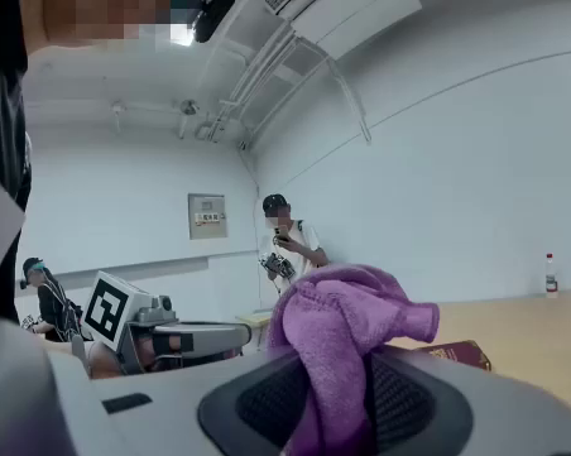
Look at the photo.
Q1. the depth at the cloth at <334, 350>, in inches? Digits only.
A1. 3.0

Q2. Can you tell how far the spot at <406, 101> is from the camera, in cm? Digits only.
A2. 108.8

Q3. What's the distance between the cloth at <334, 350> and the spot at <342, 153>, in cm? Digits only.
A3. 174.8

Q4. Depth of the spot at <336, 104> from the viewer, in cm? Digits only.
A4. 164.6

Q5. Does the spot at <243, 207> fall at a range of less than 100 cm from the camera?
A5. No

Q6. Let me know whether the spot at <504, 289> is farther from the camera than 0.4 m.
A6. Yes

